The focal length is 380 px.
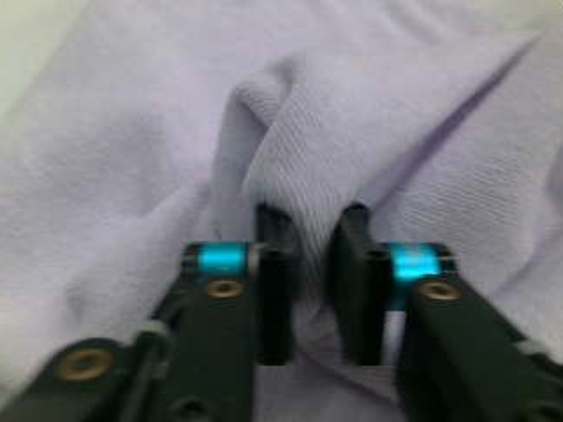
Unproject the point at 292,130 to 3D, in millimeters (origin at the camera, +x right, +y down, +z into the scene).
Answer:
(3, -20, 96)

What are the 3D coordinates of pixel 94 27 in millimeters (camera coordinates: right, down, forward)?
(-92, -91, 184)

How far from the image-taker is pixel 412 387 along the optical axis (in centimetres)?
7.4

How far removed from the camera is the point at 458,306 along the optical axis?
6.8cm

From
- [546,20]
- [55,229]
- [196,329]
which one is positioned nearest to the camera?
[196,329]

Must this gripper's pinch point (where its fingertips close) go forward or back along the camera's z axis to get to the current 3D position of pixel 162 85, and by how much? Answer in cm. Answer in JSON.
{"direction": "forward", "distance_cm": 6.3}

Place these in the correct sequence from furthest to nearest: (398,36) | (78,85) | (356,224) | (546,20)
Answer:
(546,20)
(398,36)
(78,85)
(356,224)

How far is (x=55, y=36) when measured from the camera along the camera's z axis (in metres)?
0.200

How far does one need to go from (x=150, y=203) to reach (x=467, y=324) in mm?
114

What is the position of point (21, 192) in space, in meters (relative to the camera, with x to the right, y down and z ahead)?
(-0.089, -0.006, 0.128)

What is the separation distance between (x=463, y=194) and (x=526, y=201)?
0.057ft

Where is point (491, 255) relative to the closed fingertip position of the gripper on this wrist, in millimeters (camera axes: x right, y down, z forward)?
(56, 6, 1)

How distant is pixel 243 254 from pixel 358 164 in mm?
39

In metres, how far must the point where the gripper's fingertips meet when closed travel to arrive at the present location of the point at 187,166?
0.065

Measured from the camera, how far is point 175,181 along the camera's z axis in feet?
0.479

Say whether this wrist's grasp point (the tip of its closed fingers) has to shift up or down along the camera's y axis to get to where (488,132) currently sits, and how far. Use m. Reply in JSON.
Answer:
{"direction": "up", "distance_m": 0.031}

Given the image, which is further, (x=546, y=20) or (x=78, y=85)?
(x=546, y=20)

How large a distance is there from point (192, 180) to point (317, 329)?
0.236ft

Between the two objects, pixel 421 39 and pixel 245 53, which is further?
pixel 421 39

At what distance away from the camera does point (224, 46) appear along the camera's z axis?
214mm

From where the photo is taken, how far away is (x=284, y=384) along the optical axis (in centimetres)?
10.2

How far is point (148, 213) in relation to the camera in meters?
0.129

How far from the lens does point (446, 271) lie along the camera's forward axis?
0.080m

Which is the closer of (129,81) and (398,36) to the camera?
(129,81)

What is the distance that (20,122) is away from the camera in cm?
15.0

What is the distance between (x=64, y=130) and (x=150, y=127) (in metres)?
0.033

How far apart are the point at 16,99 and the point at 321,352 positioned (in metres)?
0.176
